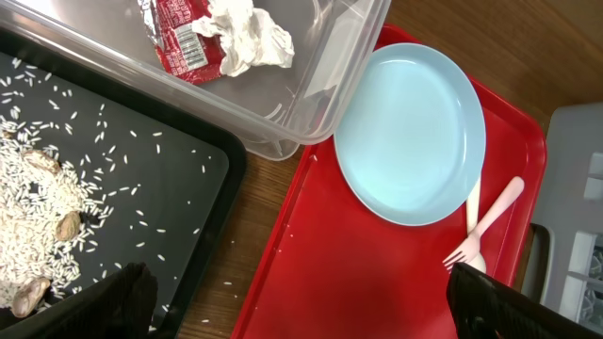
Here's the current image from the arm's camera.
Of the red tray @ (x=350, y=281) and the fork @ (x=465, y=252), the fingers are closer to the red tray.
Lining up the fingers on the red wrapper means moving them nine centimetres to the left and five centimetres up.
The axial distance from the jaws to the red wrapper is nineteen centimetres.
